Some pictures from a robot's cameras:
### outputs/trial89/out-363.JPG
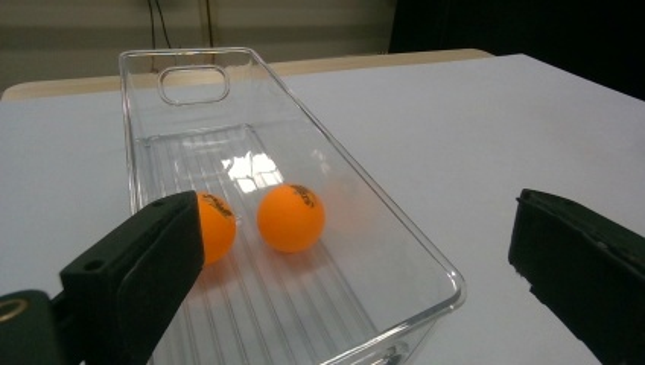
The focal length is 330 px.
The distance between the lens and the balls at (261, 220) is 18.9 centimetres.
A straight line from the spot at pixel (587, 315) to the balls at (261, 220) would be 15.1 centimetres long.
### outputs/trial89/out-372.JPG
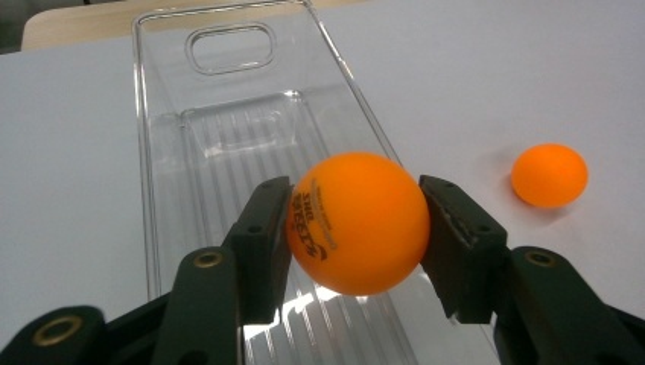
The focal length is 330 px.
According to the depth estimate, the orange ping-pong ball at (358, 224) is 6.9 centimetres from the camera.
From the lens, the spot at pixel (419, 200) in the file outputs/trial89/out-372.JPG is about 7.6 centimetres away.
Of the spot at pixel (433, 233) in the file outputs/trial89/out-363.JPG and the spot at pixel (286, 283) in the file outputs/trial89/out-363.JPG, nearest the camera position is the spot at pixel (286, 283) in the file outputs/trial89/out-363.JPG.
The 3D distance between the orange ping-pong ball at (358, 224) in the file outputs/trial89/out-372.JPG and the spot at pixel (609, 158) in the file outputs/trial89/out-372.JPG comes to 26.8 centimetres.
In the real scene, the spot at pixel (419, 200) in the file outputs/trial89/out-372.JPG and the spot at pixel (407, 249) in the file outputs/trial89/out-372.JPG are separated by 1.2 centimetres, point to point.
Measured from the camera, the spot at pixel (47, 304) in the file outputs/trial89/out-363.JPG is 5.1 centimetres away.
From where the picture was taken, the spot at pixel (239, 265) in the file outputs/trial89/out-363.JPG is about 19.7 centimetres away.
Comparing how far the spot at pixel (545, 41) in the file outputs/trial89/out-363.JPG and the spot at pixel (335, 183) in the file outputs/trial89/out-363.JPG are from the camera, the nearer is the spot at pixel (335, 183) in the file outputs/trial89/out-363.JPG.
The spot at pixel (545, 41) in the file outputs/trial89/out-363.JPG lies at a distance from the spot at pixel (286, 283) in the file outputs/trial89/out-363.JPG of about 115.4 centimetres.
